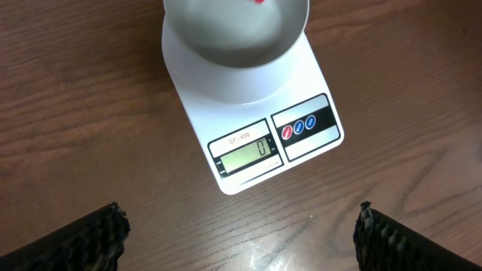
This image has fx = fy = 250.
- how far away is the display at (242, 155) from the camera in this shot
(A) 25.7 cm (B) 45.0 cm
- A
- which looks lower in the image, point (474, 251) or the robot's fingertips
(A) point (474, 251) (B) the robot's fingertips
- A
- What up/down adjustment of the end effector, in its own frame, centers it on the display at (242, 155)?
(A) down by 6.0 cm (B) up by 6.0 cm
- A
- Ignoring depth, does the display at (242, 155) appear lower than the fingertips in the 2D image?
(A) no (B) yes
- A
